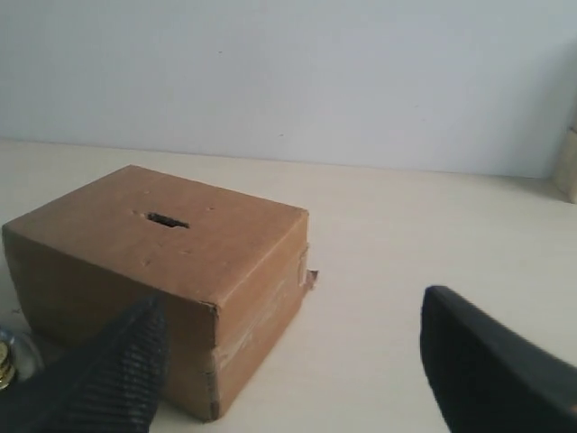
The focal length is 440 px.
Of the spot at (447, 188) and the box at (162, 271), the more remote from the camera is the spot at (447, 188).
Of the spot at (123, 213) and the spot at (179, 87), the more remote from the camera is the spot at (179, 87).
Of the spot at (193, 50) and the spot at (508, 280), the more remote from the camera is the spot at (193, 50).
